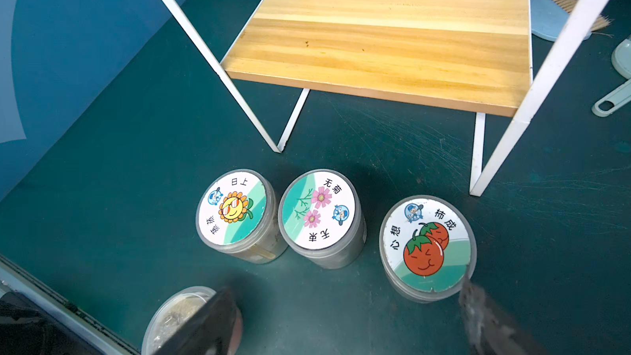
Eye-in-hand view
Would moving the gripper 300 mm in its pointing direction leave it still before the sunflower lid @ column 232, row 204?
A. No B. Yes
A
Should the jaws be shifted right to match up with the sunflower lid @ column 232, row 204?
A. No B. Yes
A
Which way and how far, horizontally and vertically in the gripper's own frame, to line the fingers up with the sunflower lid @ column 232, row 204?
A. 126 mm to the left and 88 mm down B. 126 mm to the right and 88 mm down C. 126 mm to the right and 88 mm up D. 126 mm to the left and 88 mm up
A
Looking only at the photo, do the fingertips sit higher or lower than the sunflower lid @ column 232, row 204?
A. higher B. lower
B
